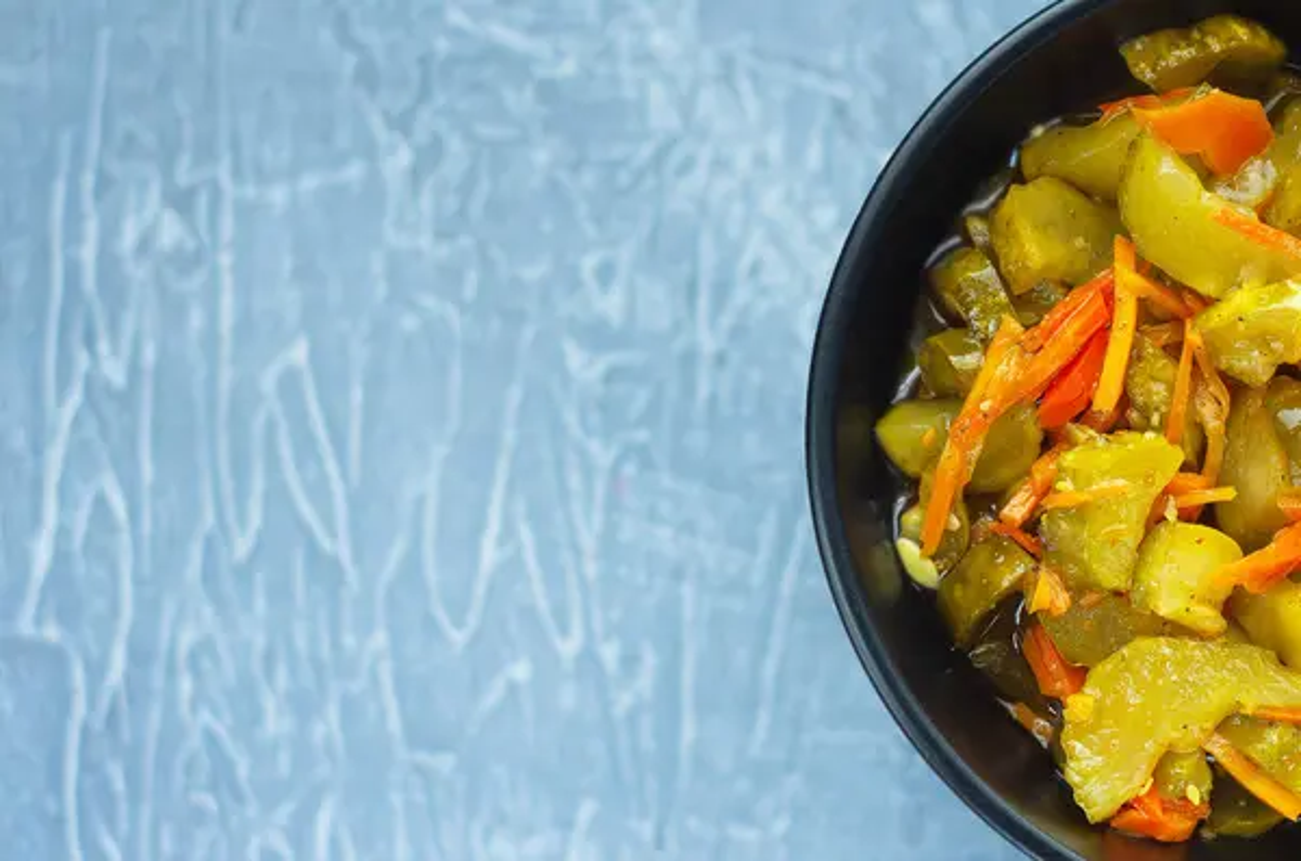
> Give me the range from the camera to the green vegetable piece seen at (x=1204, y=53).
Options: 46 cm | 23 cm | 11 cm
46 cm
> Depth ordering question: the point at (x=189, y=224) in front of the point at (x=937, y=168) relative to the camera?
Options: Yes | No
No
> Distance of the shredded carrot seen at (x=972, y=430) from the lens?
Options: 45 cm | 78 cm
45 cm
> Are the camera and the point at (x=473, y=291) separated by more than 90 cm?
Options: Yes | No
No
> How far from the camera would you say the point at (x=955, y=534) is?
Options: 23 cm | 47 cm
47 cm
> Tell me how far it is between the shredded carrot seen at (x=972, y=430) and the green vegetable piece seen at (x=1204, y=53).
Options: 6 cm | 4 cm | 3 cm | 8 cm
8 cm
